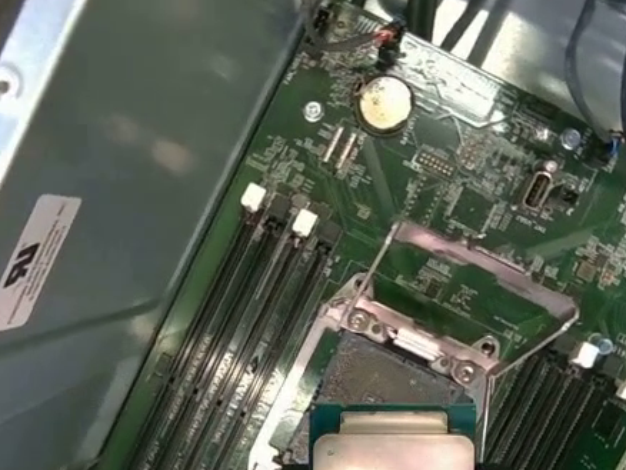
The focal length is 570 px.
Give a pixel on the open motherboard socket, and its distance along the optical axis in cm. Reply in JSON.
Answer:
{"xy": [383, 373], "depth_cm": 21.7}

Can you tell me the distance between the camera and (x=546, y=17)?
0.233 m

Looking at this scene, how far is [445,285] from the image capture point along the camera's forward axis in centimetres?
22.0

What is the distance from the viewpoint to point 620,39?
23.1cm

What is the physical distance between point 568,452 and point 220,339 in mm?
145

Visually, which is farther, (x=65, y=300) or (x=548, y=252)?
(x=548, y=252)

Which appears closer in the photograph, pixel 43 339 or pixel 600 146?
pixel 43 339

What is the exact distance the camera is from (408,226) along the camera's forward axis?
0.221m

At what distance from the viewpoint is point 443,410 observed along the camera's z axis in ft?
0.500

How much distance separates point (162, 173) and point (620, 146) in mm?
173

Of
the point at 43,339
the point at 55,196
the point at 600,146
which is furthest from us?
the point at 600,146

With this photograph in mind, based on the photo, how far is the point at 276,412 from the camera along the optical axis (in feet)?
0.729

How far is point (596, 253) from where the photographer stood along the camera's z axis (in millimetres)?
216

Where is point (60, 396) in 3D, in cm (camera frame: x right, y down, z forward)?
(-7.4, 4.8, 16.9)

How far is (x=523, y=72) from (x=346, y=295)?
0.389ft

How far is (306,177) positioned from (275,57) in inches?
1.79

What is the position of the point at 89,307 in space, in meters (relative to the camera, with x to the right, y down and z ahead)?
(-0.060, 0.020, 0.157)

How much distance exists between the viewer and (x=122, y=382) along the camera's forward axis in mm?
223
